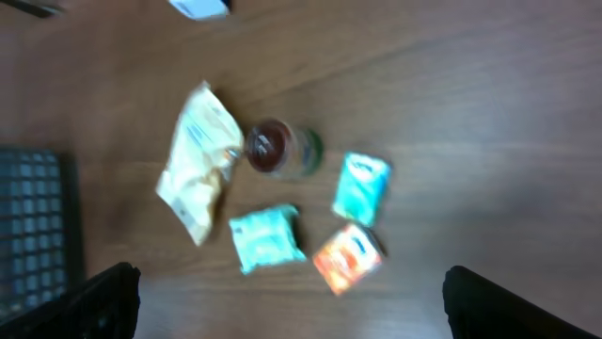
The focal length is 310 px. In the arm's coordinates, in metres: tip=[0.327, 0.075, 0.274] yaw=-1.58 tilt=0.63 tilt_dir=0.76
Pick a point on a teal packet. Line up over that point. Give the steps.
Teal packet: at (367, 170)
Spot straight below the gripper: (413, 202)
Gap right in the picture ≈ -0.046 m
Gap up in the picture ≈ 0.035 m
Picture right, in the arm's axes = (cos(yaw), sin(yaw)) = (cos(-1.58), sin(-1.58)) = (-0.009, -1.000)
Picture up, in the arm's axes = (-sin(yaw), cos(yaw)) = (1.000, -0.009)
Move = gap right × picture right + gap up × picture up = -0.046 × (-0.009, -1.000) + 0.035 × (1.000, -0.009) = (0.035, 0.046) m
New position = tip + move = (0.327, 0.075) + (0.035, 0.046) = (0.362, 0.121) m
Length of the move = √(0.035² + 0.046²) = 0.058 m
Lined up before the move (within 0.02 m)? 0.058 ≥ 0.02, so no
